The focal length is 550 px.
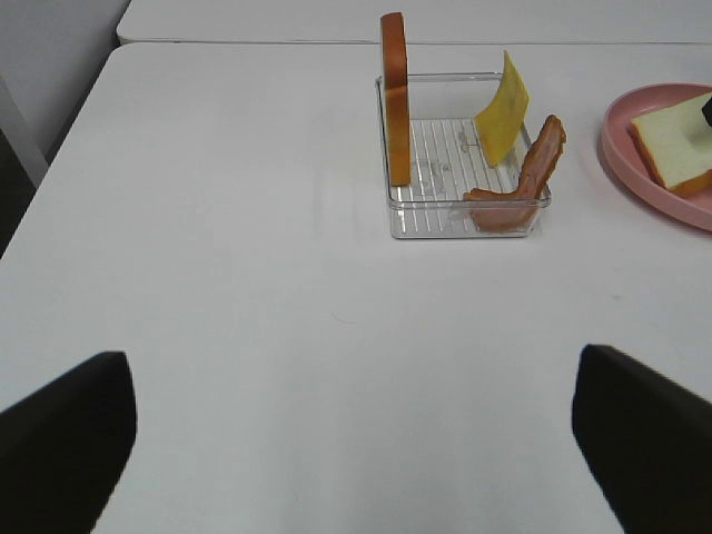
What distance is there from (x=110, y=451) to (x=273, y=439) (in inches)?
10.41

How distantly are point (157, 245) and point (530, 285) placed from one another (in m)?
0.312

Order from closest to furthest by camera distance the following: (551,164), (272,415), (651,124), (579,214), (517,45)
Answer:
(272,415)
(551,164)
(579,214)
(651,124)
(517,45)

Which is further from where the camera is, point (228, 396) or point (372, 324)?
point (372, 324)

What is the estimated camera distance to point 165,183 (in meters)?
0.520

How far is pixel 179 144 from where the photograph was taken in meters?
0.557

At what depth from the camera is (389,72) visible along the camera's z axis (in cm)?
44.8

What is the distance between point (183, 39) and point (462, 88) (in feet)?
1.175

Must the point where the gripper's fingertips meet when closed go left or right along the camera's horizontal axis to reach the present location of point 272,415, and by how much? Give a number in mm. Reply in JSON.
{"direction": "left", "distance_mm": 55}

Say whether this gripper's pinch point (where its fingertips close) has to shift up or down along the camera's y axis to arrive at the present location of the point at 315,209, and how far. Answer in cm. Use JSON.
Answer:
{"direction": "up", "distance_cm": 6.2}

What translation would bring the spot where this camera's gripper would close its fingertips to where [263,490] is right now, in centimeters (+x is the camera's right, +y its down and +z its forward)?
(-5.5, 12.0, 21.7)

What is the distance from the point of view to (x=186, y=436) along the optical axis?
0.360 metres

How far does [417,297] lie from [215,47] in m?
0.435

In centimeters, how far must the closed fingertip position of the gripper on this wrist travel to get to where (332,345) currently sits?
28.9

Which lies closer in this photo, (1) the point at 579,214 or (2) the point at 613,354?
(2) the point at 613,354

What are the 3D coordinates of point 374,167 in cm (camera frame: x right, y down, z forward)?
(2.0, -7.4, 54.0)

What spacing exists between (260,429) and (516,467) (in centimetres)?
16.6

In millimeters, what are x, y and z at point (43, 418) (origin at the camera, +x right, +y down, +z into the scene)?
(-49, 28, 88)

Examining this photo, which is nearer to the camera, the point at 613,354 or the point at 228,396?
the point at 613,354

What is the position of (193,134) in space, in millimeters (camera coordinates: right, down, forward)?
(-166, -112, 568)

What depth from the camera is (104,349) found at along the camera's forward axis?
401 millimetres

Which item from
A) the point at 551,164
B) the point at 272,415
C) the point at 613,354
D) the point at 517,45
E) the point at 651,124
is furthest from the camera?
the point at 517,45

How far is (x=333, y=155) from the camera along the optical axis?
55.1 cm

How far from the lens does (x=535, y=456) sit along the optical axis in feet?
1.163

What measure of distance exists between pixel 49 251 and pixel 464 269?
1.133 feet

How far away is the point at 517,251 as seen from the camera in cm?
47.0

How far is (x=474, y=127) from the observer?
58.5 cm
